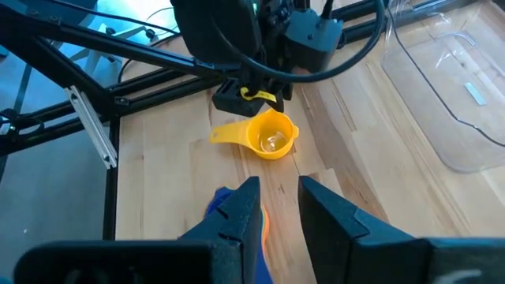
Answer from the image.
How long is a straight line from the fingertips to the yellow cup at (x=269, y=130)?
The yellow cup at (x=269, y=130) sits 309 millimeters from the gripper's fingertips.
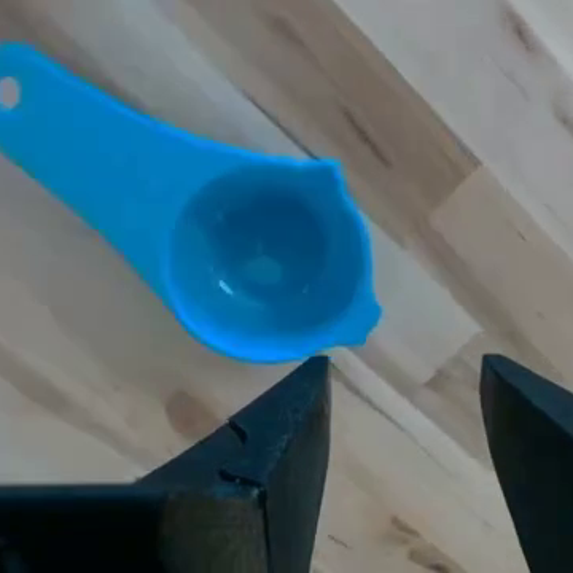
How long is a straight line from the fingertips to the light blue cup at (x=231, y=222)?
The light blue cup at (x=231, y=222) sits 91 millimeters from the gripper's fingertips.
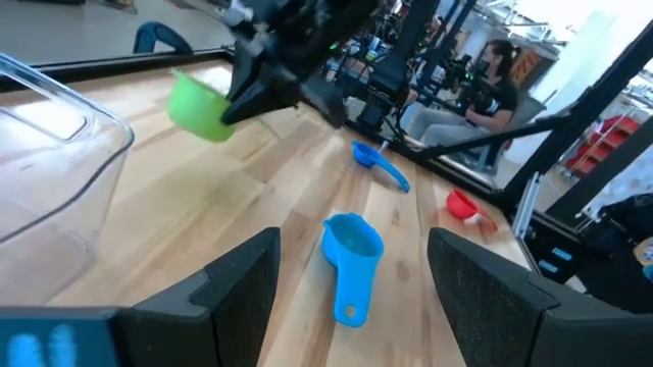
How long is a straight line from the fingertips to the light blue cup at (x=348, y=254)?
The light blue cup at (x=348, y=254) sits 218 millimeters from the gripper's fingertips.
